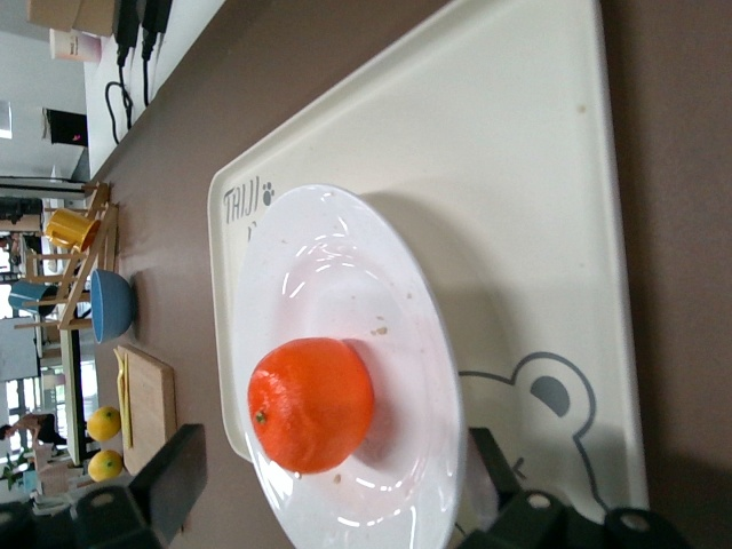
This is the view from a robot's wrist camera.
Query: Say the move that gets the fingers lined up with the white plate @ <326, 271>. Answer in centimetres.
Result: left: 1.3; up: 5.1
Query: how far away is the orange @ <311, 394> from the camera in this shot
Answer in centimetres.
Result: 21.5
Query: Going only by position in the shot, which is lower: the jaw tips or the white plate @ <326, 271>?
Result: The jaw tips
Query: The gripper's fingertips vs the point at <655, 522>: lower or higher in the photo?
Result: Higher
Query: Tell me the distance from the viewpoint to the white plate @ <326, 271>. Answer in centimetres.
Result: 26.1
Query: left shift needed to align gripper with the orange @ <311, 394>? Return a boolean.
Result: True
